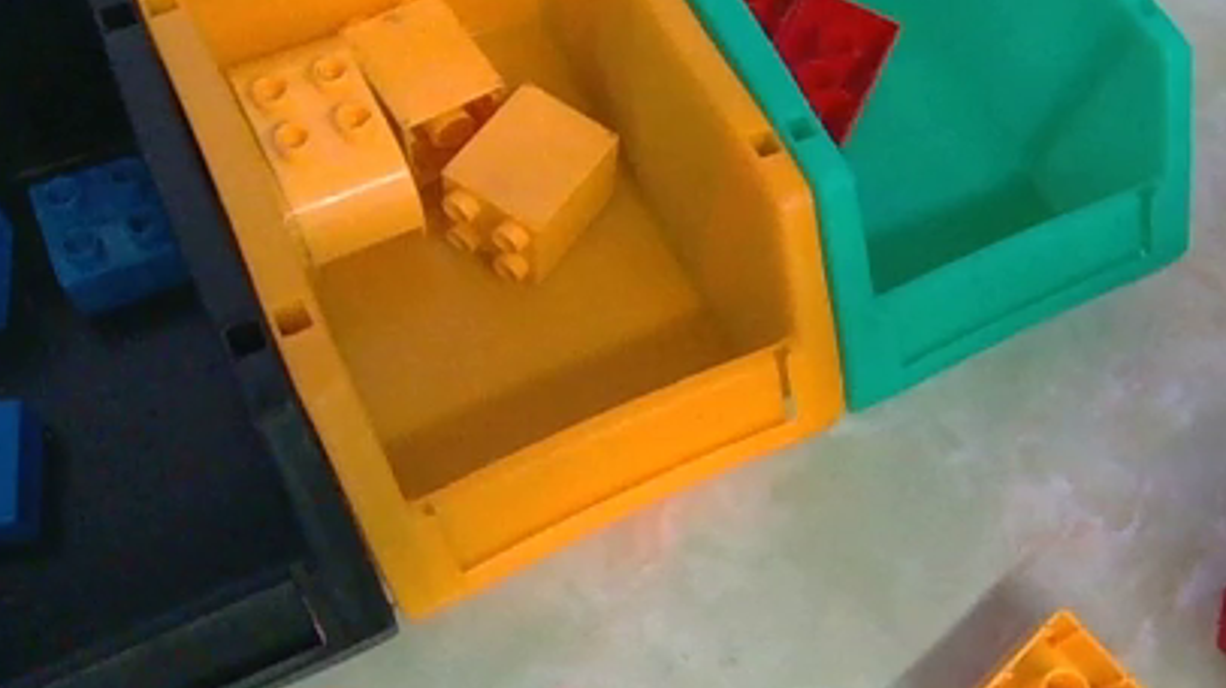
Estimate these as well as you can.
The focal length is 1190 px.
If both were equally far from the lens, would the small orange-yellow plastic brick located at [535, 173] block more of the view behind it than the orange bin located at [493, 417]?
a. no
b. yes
a. no
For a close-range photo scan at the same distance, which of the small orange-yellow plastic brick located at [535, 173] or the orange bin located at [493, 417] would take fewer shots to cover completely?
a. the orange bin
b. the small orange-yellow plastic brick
b. the small orange-yellow plastic brick
